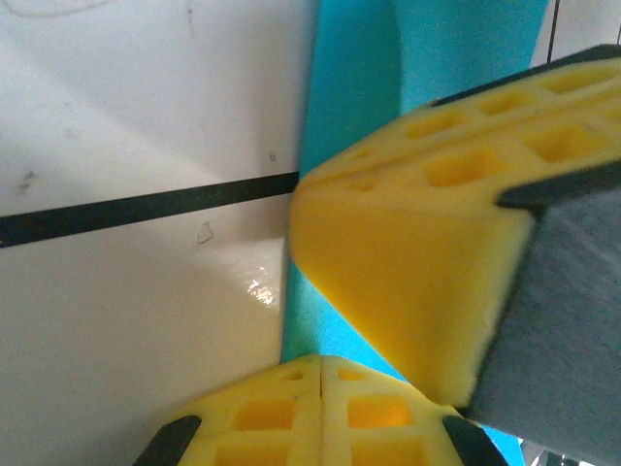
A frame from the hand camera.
How far does the hand need to go straight ahead to be even with the teal sheet at [389, 57], in cm? Leave out the unit.

2.6

Where is the teal sheet at [389, 57] left-right relative to the gripper fingers, and how far, in cm?

right by 1.7

